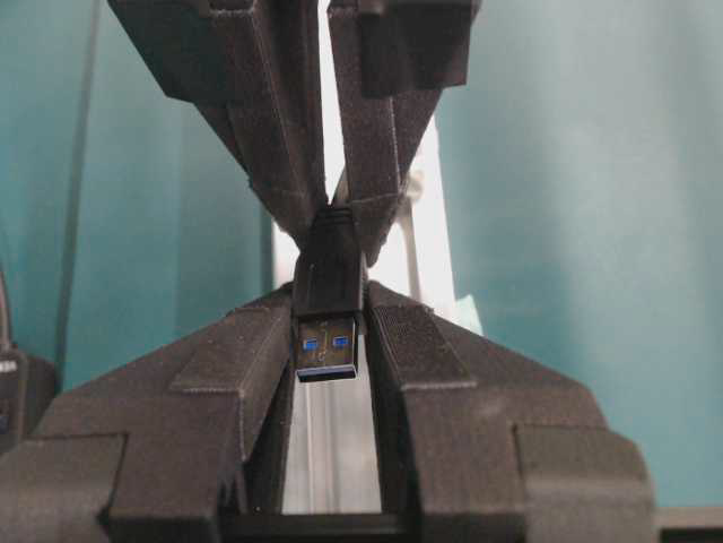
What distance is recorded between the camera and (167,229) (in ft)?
0.93

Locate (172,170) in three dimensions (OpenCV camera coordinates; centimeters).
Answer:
(-7.1, -3.9, 29.3)

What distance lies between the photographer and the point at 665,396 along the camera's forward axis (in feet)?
0.79

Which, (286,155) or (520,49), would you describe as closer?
(286,155)

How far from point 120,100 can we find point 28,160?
0.151 ft

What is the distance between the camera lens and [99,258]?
0.929 feet

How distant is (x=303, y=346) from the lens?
148mm

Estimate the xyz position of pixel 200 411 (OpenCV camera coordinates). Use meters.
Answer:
(-0.017, 0.017, 0.084)

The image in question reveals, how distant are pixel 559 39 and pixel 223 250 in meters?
0.16

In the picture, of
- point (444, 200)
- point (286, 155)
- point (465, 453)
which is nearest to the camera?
point (465, 453)

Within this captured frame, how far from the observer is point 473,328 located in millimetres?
255

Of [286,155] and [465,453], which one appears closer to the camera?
[465,453]

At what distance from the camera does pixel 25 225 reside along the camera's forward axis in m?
0.29

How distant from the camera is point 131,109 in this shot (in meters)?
0.30

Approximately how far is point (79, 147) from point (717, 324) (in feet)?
0.84

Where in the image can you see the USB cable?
(329, 303)

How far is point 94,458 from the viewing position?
77 millimetres
